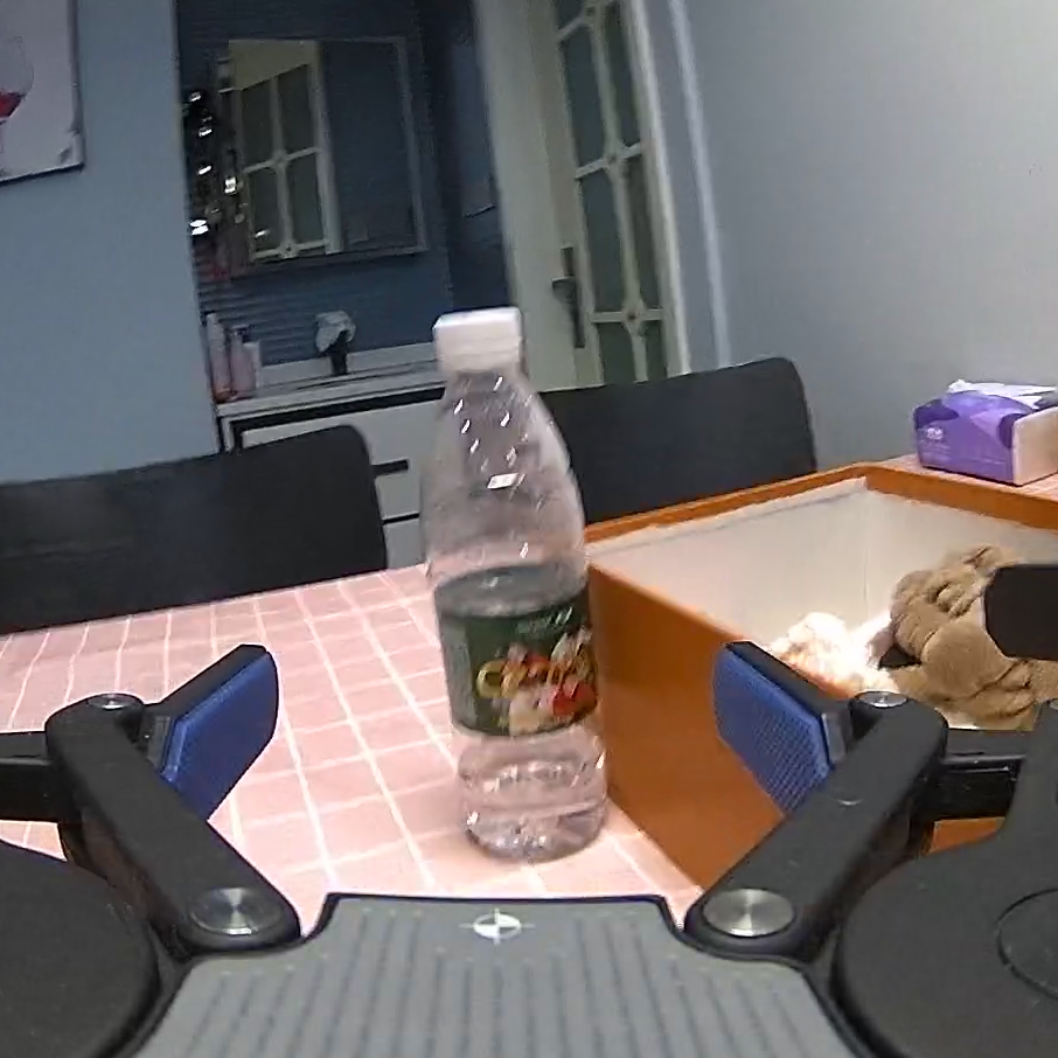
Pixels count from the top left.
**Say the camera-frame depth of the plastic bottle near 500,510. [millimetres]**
318 mm

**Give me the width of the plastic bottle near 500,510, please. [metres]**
0.058 m

